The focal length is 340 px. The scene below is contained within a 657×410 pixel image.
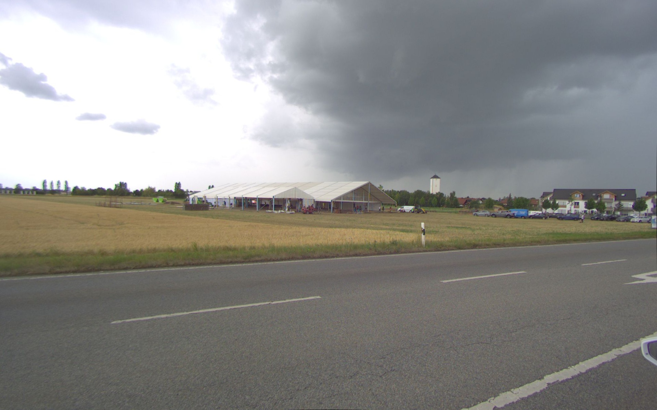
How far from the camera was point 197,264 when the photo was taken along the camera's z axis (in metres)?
8.36

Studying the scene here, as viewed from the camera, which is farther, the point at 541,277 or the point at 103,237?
the point at 103,237

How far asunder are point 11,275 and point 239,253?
478 cm

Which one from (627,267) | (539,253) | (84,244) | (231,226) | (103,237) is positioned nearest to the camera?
(627,267)

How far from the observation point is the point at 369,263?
9020 millimetres

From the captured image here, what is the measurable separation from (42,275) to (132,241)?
17.3ft

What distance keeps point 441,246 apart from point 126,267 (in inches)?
418

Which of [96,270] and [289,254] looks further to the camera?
[289,254]

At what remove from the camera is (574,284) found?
6975 mm

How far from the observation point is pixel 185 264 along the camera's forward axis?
8.43m

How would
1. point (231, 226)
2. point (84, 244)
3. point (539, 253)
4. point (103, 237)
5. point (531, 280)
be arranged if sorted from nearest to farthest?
1. point (531, 280)
2. point (84, 244)
3. point (539, 253)
4. point (103, 237)
5. point (231, 226)

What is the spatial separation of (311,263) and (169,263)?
139 inches

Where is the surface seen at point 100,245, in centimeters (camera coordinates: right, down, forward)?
(-755, 120, 1104)

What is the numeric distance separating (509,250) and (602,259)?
269 cm

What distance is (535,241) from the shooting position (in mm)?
16662

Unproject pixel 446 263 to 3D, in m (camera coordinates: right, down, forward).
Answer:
(3.17, 1.48, 9.28)

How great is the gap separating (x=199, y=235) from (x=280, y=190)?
5491 cm

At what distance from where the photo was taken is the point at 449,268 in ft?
28.3

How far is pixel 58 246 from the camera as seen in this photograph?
10.3 meters

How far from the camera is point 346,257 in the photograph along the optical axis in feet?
33.1

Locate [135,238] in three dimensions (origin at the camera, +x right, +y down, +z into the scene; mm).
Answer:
(-7341, 1135, 12642)

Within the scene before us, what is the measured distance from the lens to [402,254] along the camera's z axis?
36.0ft

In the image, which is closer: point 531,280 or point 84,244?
point 531,280
